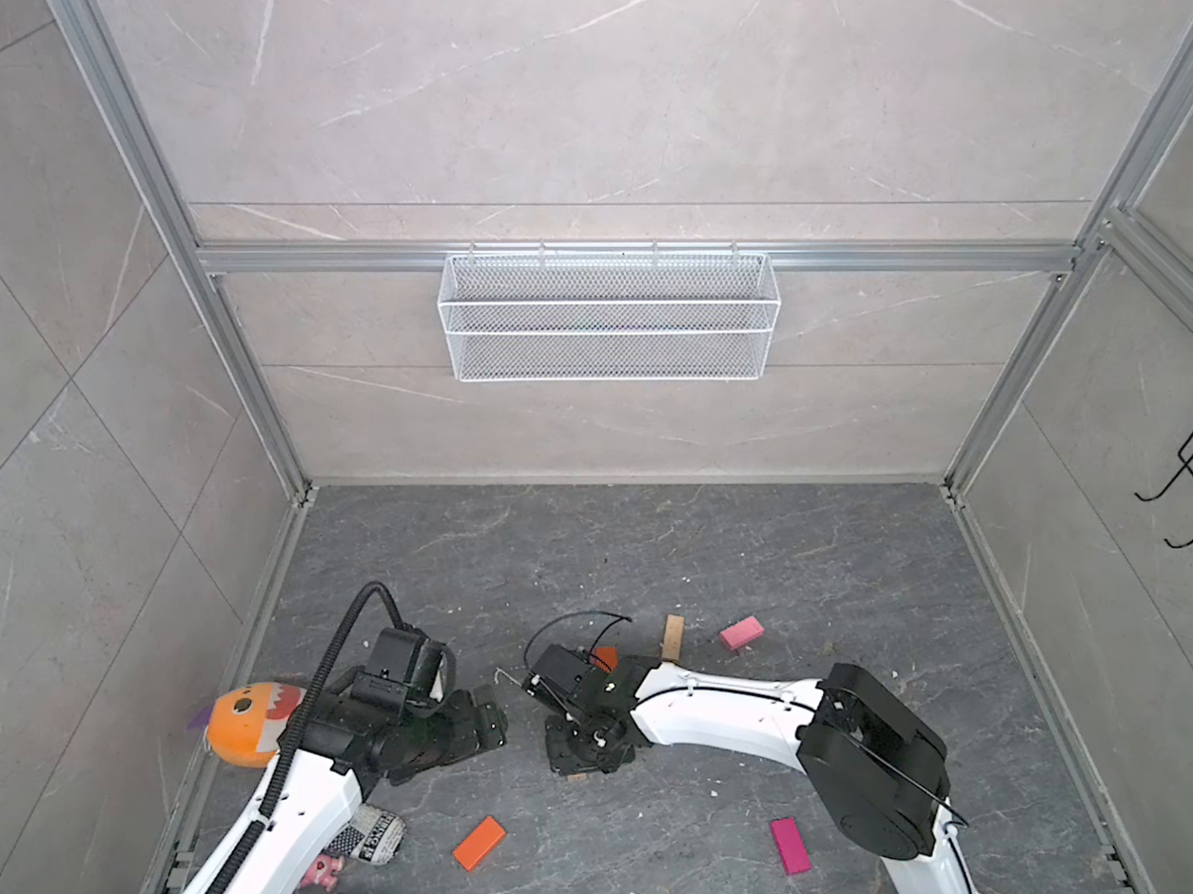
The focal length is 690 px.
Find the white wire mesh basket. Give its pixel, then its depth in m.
(533, 326), 1.022 m
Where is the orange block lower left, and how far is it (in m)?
(482, 841), 0.839 m
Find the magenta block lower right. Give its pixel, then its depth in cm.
(795, 860), 83.0 cm
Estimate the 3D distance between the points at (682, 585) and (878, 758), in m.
0.57
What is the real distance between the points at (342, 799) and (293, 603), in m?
0.63
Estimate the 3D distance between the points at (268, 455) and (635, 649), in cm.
70.5
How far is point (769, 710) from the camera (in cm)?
55.5
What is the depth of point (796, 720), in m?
0.53
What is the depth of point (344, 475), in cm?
126.6
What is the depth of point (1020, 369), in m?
1.06
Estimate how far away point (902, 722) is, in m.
0.54
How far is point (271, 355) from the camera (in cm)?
107.5
